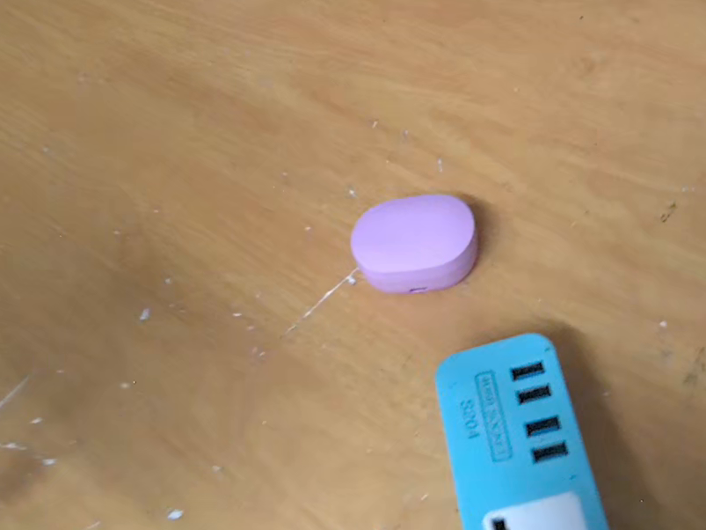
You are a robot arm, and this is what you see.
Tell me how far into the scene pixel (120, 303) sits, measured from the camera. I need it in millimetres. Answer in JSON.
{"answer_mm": 344}
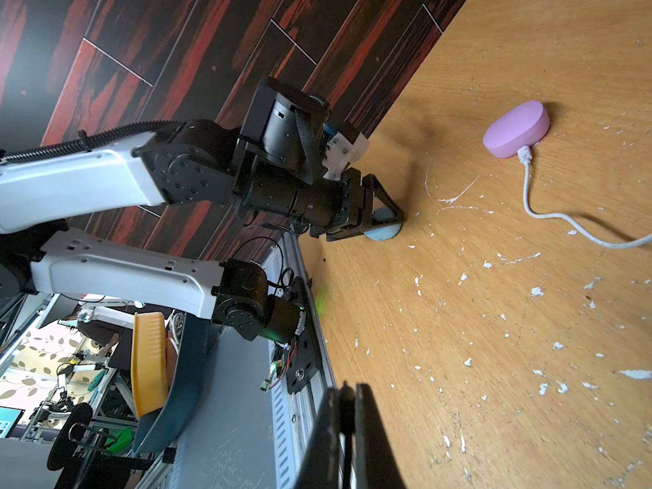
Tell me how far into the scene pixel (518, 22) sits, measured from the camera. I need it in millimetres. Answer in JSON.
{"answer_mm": 382}
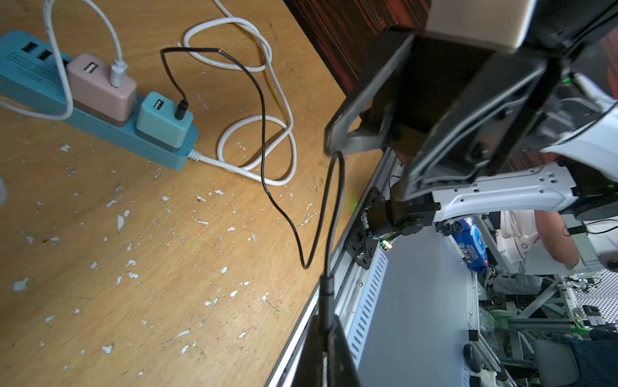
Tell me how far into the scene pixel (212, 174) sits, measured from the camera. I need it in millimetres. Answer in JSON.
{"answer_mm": 312}
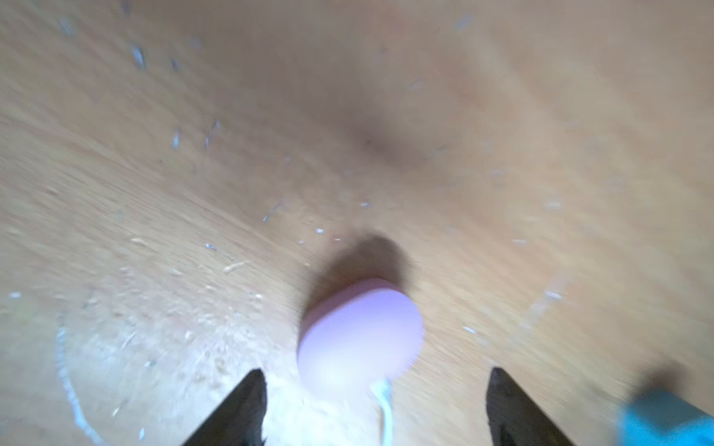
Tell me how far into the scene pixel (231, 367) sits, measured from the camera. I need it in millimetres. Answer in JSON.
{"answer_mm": 155}
